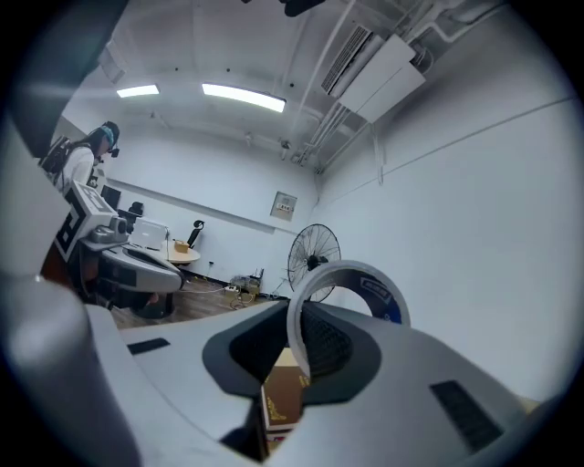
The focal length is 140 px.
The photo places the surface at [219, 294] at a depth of 2.11 m.
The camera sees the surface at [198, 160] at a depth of 2.39 m.
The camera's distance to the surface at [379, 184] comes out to 1.32 m.
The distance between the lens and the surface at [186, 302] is 1.49 m.
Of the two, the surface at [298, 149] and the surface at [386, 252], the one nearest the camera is the surface at [386, 252].
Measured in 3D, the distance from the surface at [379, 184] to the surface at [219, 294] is 2.85 m.
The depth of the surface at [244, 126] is 2.23 m.
